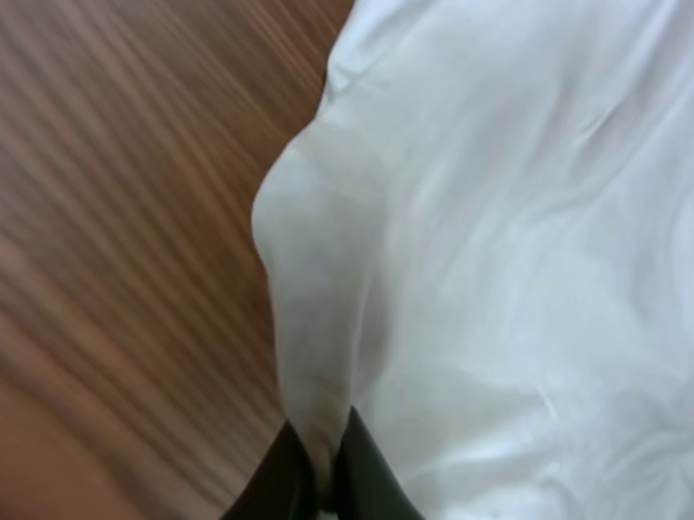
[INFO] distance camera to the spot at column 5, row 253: 0.149 m
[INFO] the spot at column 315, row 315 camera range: 0.193 m
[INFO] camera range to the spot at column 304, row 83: 0.163 m
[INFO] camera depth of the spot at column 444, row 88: 0.182 m
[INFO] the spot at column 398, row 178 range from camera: 0.186 m
